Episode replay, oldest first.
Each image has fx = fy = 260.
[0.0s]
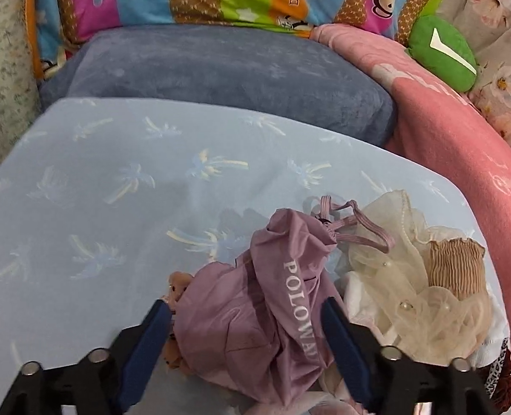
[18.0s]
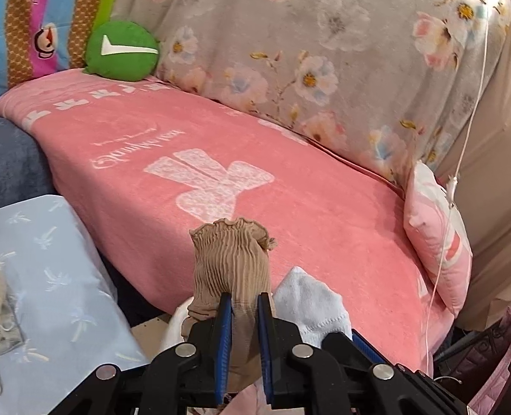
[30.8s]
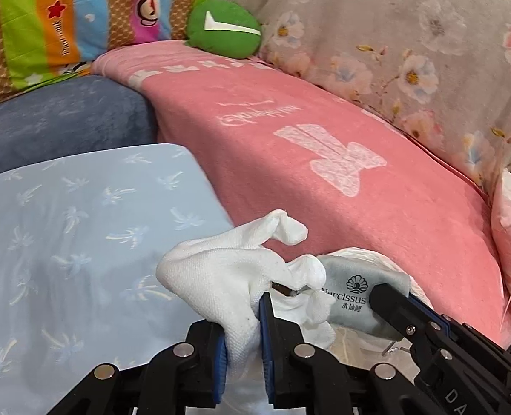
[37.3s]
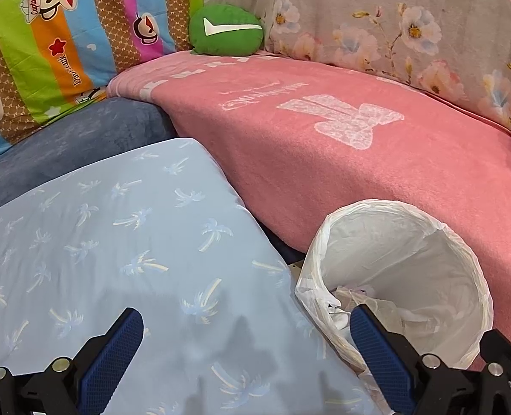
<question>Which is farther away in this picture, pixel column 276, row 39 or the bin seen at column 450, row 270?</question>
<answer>pixel column 276, row 39</answer>
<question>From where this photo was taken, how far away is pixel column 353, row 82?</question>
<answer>28.0 inches</answer>
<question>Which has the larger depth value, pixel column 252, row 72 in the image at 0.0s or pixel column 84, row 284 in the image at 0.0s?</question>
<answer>pixel column 252, row 72 in the image at 0.0s</answer>
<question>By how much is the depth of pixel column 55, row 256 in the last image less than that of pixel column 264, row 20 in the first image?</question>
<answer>14.6 inches</answer>
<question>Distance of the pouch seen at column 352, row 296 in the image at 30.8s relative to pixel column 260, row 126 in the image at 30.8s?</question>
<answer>17.7 inches</answer>
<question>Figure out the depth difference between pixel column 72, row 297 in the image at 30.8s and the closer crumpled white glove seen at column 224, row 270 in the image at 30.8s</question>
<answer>5.1 inches</answer>
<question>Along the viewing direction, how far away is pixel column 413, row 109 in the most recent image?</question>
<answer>22.7 inches</answer>
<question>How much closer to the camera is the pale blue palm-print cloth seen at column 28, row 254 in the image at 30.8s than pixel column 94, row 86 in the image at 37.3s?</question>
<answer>23.2 inches</answer>
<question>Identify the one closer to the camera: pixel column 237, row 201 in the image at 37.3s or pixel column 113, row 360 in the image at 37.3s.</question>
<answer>pixel column 113, row 360 in the image at 37.3s</answer>
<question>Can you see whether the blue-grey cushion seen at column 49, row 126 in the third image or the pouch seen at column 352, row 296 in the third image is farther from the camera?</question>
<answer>the blue-grey cushion</answer>
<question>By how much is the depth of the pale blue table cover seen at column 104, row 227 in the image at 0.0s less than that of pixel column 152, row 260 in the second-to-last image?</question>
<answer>4.8 inches</answer>
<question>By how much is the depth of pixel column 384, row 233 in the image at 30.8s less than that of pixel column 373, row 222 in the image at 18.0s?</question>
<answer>9.8 inches</answer>
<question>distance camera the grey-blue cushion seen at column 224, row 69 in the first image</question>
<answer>15.9 inches</answer>
